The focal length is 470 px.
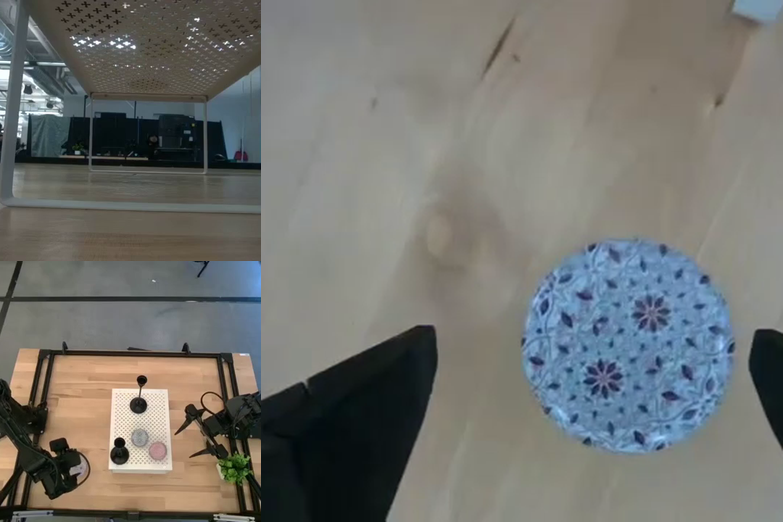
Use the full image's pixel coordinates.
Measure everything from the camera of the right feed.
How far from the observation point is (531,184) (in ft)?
0.608

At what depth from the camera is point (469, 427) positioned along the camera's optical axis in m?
0.176

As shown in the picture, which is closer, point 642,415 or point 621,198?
point 642,415

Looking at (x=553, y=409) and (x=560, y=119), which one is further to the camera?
(x=560, y=119)

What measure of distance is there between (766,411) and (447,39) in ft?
0.587

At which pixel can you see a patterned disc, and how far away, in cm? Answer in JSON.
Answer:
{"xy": [628, 345], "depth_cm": 13.4}

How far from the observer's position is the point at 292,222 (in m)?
0.190

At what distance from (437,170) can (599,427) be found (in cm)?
11.5

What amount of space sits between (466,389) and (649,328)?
3.06 inches

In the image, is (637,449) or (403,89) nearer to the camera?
(637,449)

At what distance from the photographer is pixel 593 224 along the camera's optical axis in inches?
7.14

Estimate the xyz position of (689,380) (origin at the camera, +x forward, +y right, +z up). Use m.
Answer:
(0.132, 0.048, -0.034)

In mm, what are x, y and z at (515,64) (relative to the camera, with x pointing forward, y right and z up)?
(193, -2, 80)

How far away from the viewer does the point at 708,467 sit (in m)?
0.168

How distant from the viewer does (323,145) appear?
0.193 m

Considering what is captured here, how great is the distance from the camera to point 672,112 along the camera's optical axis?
0.186 metres

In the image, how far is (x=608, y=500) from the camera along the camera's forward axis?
0.170 m
